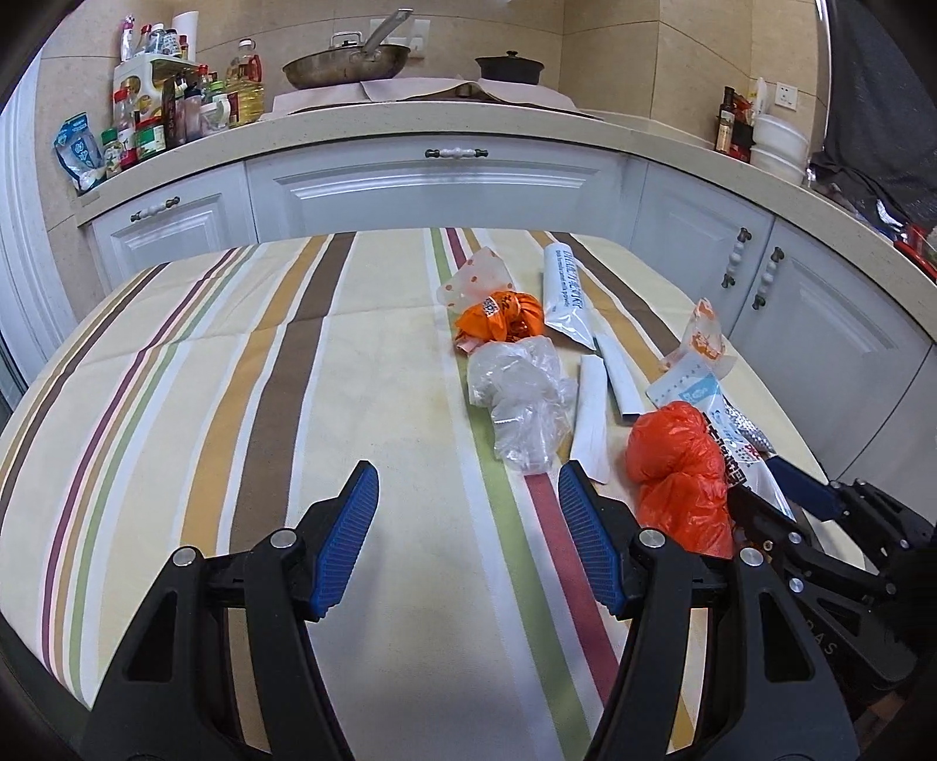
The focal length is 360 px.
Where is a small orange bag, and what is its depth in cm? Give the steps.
Location: (509, 315)
Opposite edges: (457, 319), (543, 314)
Size in the image = √((543 − 457)² + (319 − 314)²) = 86 px
Physical size ≈ 5.5 cm
Distance from the camera = focal length × physical size / size in the image = 360 × 5.5 / 86 = 23.0 cm
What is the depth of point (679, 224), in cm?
60.2
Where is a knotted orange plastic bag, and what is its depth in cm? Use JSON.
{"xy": [672, 455], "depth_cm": 13.5}
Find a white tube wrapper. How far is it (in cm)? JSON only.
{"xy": [590, 445], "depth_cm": 17.4}
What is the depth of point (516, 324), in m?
0.222
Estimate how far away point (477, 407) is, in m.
0.204
